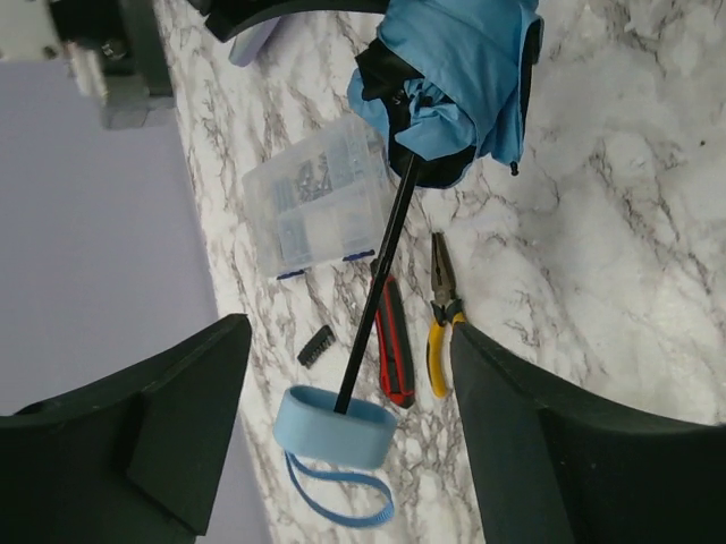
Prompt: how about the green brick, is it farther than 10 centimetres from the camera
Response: I don't see a green brick.

Prompt: What's the depth of the pale-blue handle in this frame? Answer in a sentence.
Response: From the viewpoint of this photo, the pale-blue handle is 20.0 centimetres away.

Prompt: How far off is the surface at x=387, y=40 from whoever took this picture? Answer in a sentence.
Response: In this image, the depth of the surface at x=387, y=40 is roughly 19.2 centimetres.

Prompt: sky-blue canopy visible?
Response: Yep

